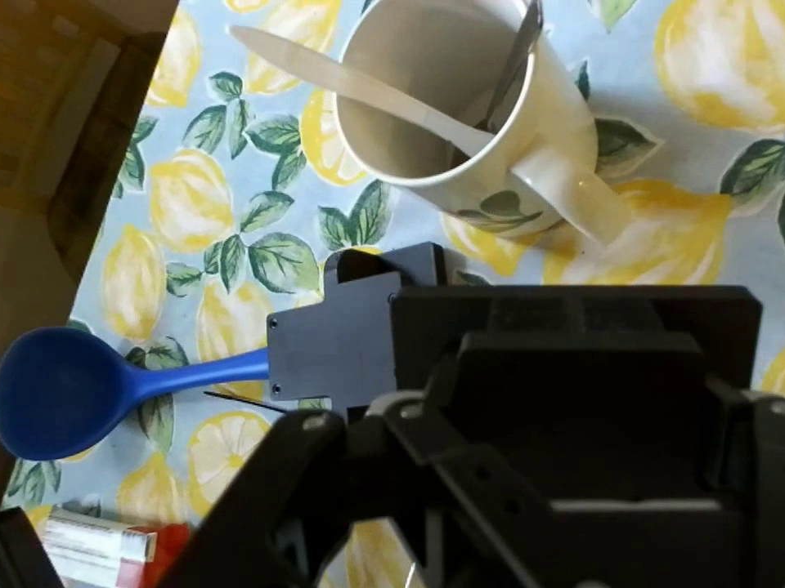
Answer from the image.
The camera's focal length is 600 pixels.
Query: Scanning the image from left to right, is the blue ladle near 72,389 passed before the pale handle near 569,186?
Result: yes
Query: If a loop walks image rows from top to bottom, which of the blue ladle near 72,389 or the evenly mug near 424,43 does it hit first?
Result: the evenly mug
Query: If the blue ladle near 72,389 were moved slightly rightward in the frame, would it get farther from the evenly mug near 424,43 in the image?
Result: no
Query: When a scanner sweeps this picture from top to bottom, does it reach the pale handle near 569,186 earlier than the evenly mug near 424,43?
Result: no
Query: Suppose the pale handle near 569,186 and the evenly mug near 424,43 swapped positions. From the camera's view, which side of the pale handle near 569,186 would the evenly mug near 424,43 sit on, left or right?
Result: right
